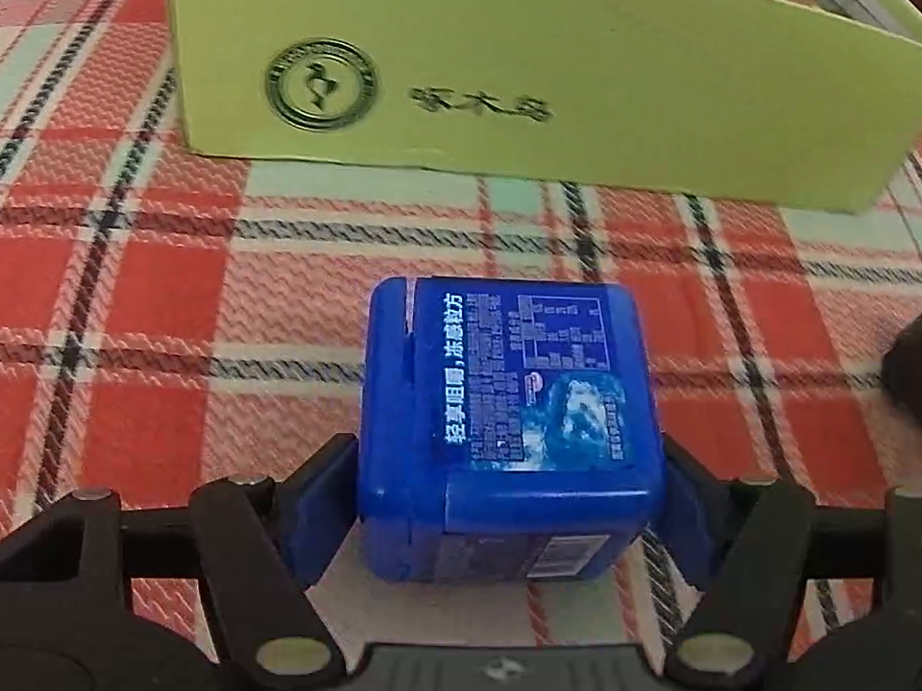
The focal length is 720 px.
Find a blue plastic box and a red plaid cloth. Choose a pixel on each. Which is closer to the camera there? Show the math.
Blue plastic box: at (509, 454), depth ≈ 12.1 cm
Red plaid cloth: at (2, 297), depth ≈ 17.4 cm
Compare the depths: 12.1 < 17.4
Answer: blue plastic box
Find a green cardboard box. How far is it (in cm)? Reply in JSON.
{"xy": [322, 42], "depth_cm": 19.8}
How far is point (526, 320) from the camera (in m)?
0.136
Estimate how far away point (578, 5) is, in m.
0.198
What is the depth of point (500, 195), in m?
0.246
